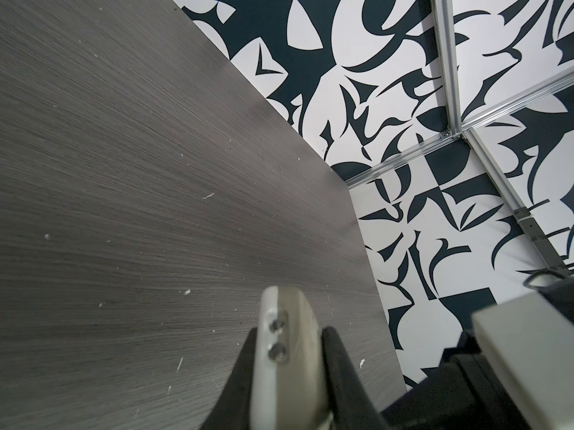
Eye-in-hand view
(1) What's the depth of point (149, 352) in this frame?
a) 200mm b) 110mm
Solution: a
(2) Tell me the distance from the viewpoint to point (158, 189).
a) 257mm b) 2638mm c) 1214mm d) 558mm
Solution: a
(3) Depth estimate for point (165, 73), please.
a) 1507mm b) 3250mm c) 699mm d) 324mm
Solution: d
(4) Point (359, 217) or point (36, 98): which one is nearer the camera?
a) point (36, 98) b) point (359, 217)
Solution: a
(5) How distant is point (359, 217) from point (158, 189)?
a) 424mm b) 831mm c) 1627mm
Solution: b
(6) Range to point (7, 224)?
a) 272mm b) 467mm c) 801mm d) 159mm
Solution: d
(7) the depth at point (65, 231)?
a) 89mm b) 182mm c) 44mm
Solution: b
